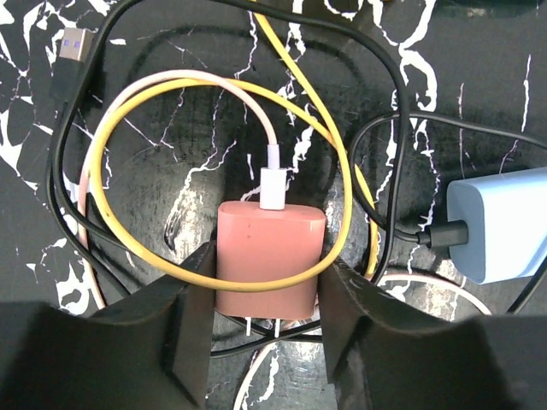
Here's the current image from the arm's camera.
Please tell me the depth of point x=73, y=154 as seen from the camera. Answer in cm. approximately 14.5 cm
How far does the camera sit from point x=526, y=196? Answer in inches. approximately 4.9 in
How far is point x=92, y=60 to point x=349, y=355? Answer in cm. approximately 14.3 cm
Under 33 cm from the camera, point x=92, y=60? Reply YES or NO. YES
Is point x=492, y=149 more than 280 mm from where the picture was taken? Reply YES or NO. NO
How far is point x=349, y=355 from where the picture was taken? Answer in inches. approximately 3.2 in
